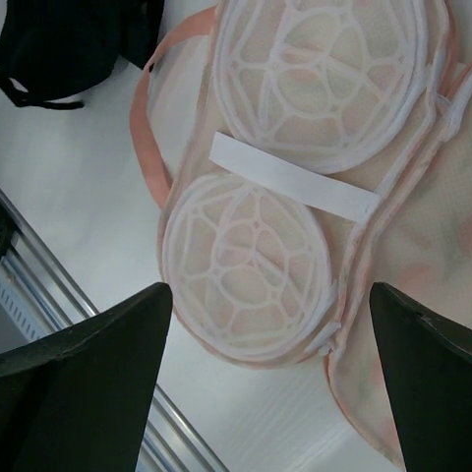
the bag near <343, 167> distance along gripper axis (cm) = 11.9
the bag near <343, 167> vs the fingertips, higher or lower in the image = higher
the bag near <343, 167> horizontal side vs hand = right
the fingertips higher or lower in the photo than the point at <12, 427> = higher
